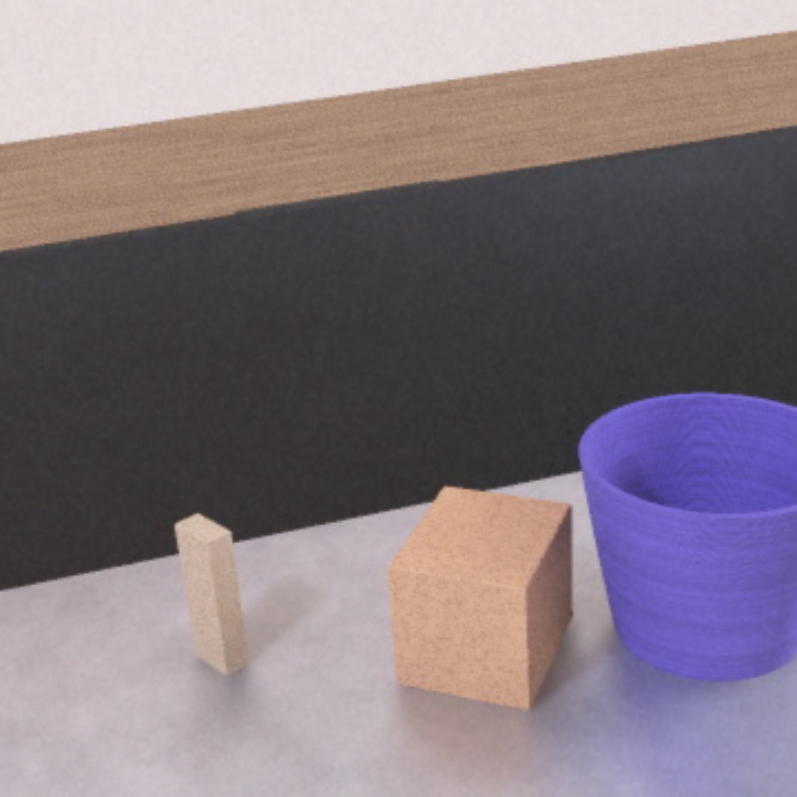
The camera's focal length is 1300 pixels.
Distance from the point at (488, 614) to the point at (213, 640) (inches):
6.7 in
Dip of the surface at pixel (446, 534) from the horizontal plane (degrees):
0°
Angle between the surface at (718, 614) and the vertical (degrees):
10°
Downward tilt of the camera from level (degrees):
25°
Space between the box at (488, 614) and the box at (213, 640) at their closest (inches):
3.6 in
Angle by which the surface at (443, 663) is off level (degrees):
90°
